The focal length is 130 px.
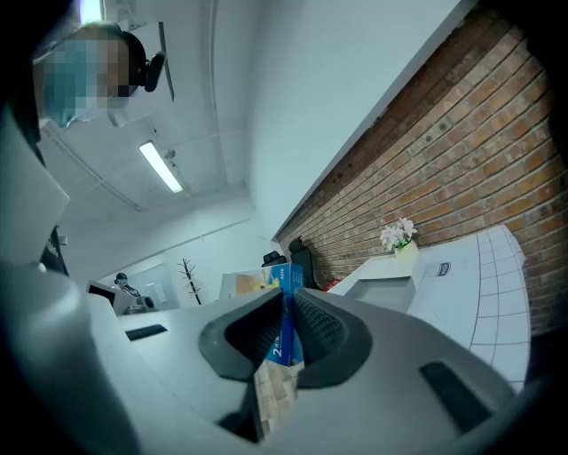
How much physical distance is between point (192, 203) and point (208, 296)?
233.0 centimetres

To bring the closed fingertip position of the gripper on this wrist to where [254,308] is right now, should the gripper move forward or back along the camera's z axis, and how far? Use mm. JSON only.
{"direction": "back", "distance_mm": 32}

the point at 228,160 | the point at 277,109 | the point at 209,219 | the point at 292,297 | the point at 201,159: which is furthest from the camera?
the point at 209,219

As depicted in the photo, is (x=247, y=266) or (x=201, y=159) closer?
(x=201, y=159)

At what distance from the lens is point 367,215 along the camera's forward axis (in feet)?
2.640

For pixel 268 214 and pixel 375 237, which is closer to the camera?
pixel 375 237

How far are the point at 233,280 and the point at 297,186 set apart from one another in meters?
1.155

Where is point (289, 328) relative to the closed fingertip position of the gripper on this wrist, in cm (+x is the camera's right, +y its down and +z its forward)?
(0.9, 4.2, -0.3)

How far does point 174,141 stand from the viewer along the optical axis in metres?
1.478

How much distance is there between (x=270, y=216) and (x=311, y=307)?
234.7cm

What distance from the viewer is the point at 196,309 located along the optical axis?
0.063m

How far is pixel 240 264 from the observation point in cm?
287.3

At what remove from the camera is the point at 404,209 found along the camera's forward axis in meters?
0.572

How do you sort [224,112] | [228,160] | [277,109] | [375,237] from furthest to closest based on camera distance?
[228,160]
[224,112]
[277,109]
[375,237]

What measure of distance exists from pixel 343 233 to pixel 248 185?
2768mm

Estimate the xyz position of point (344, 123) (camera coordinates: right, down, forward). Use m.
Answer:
(0.290, -0.512, 0.555)

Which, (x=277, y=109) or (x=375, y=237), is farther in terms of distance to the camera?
(x=277, y=109)

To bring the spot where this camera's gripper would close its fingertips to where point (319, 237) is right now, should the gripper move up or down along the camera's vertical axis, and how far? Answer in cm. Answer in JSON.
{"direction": "down", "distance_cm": 9.8}

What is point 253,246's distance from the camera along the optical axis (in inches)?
121.18

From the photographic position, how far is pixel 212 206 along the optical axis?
10.354ft

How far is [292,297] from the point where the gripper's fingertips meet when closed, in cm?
1.7

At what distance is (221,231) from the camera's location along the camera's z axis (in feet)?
9.899

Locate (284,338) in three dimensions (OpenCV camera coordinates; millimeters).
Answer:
(-3, 106, 102)

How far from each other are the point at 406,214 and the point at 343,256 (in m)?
0.707

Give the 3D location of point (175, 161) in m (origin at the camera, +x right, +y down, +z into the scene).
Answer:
(-2.020, -1.126, 1.859)

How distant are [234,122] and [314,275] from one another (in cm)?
267.6

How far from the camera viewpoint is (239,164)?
2779 millimetres
